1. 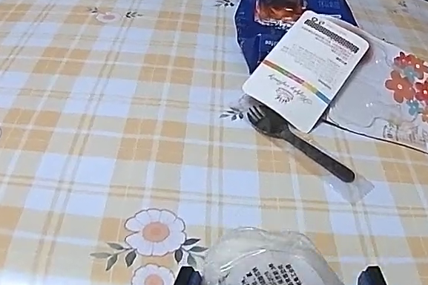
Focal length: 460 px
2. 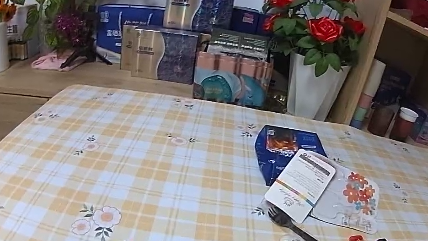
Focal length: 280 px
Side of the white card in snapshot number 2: right.
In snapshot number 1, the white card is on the right.
